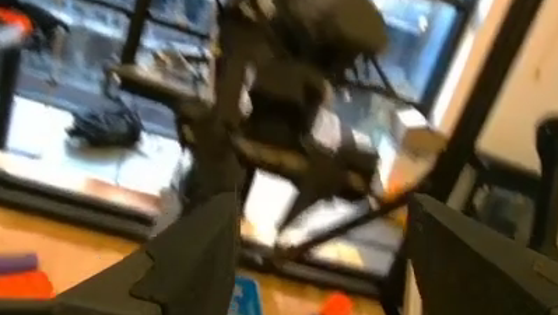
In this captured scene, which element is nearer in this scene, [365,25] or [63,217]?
[365,25]

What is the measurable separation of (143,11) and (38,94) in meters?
2.424

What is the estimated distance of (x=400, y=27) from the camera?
11.454 ft

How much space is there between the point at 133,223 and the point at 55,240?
0.401 feet

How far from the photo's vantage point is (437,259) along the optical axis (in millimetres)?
88

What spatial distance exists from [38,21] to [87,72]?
1.279 m

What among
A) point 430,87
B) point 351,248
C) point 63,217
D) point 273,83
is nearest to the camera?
point 273,83

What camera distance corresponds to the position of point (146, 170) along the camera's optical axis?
9.216ft

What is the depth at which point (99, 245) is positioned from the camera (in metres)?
0.694

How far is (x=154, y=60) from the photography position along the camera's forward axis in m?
1.267

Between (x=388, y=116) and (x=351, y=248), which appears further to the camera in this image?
(x=388, y=116)

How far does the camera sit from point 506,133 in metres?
3.157

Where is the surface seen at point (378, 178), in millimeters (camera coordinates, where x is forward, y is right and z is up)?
(392, 86, -18)

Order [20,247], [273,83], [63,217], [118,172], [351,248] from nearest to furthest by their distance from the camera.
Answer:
[273,83], [20,247], [63,217], [351,248], [118,172]

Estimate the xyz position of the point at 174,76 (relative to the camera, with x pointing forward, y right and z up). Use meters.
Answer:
(1.202, -0.280, 0.217)

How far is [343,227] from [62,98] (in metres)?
3.066

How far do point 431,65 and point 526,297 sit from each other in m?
3.837

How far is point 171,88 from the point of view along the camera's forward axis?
3.744 feet

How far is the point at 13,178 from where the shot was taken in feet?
2.439

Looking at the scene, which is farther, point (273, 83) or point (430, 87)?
point (430, 87)

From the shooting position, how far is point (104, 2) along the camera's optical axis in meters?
3.207

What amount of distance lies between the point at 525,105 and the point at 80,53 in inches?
125.43

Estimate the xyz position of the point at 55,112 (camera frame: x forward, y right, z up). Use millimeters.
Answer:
(3096, -1536, 309)
